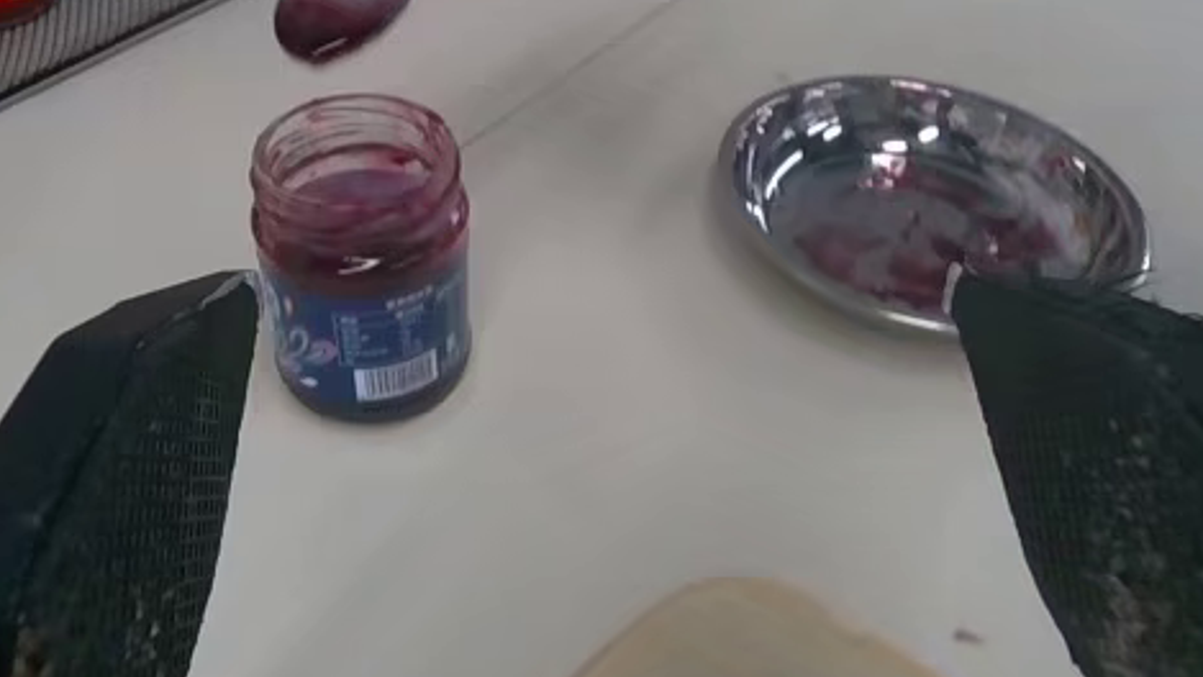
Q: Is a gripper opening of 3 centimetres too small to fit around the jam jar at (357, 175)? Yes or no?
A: Yes
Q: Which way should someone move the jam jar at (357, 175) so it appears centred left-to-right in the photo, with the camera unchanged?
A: right
